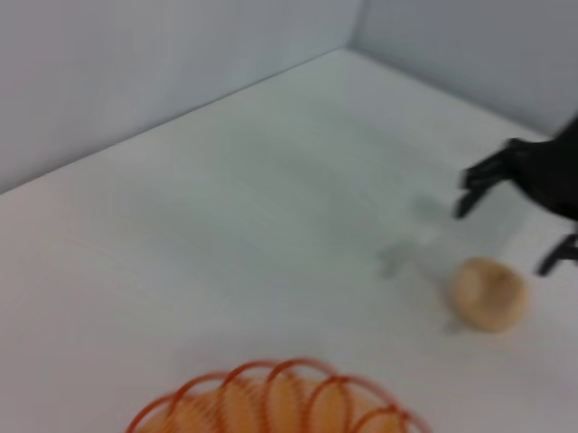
Q: i wonder if the pastry near <489, 292> is wider than 9.9 cm
Answer in JSON.
A: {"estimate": false}
Q: Depth estimate for the pastry near <489, 292>, please. Measure in cm. Answer in JSON.
A: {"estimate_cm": 47.1}
